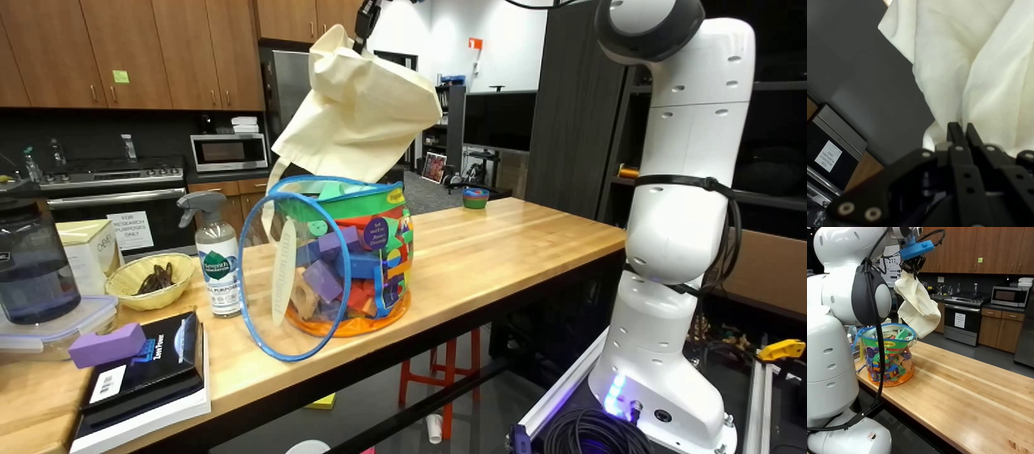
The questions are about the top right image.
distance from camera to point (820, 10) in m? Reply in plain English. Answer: I'd estimate 1.90 m.
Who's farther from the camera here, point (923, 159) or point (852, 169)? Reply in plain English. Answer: It would be point (852, 169).
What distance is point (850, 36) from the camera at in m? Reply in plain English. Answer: Maybe 2.01 m.
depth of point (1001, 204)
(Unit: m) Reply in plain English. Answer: That's 0.09 m.
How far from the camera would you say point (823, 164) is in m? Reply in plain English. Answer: 2.51 m or so.
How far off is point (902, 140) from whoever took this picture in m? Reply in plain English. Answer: Maybe 2.90 m.
